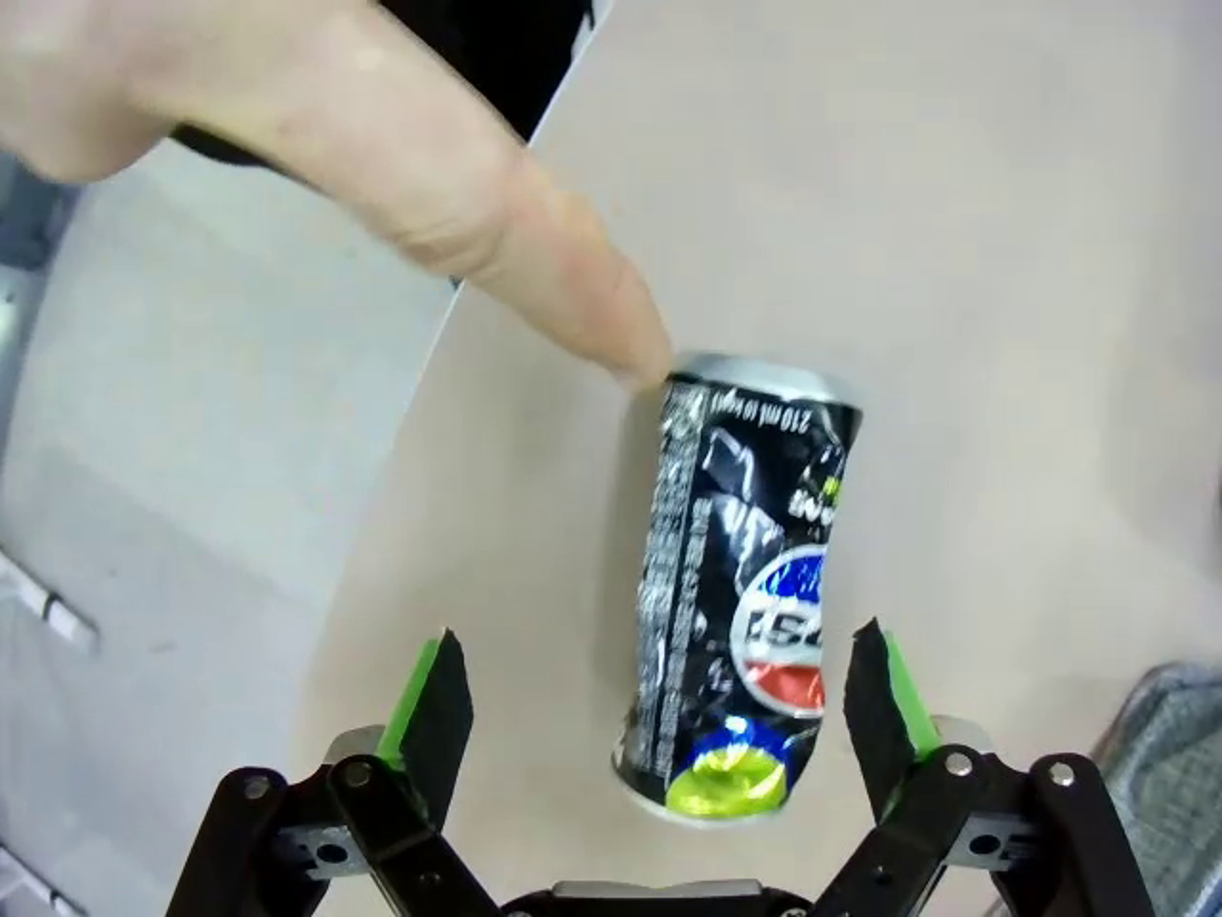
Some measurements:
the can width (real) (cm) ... 4.4
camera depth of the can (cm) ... 15.2
